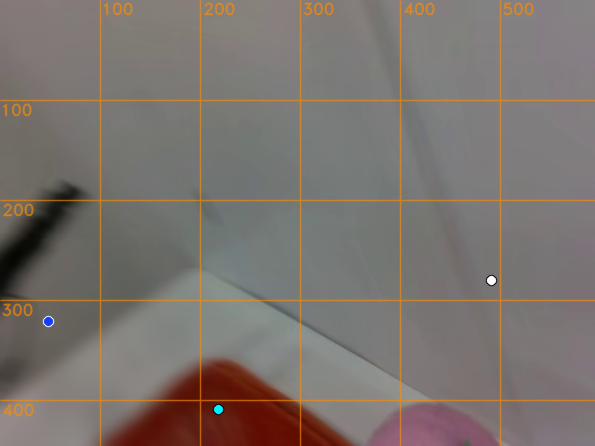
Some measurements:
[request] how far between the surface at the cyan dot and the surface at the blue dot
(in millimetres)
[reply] About 666 mm.
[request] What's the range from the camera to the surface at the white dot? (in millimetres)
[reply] About 374 mm.
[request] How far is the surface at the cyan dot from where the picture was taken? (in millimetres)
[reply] About 605 mm.
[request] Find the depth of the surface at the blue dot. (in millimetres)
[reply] About 1127 mm.
